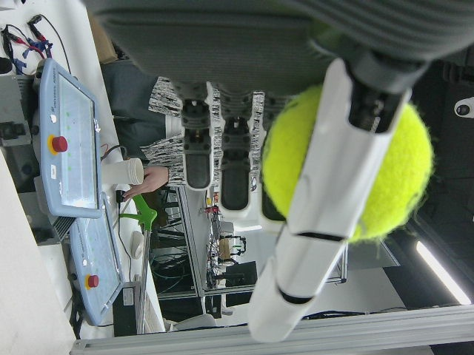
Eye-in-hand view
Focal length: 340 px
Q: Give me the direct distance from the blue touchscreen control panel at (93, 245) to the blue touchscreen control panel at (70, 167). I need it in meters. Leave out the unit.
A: 0.278
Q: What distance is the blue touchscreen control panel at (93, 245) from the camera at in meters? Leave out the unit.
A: 0.871
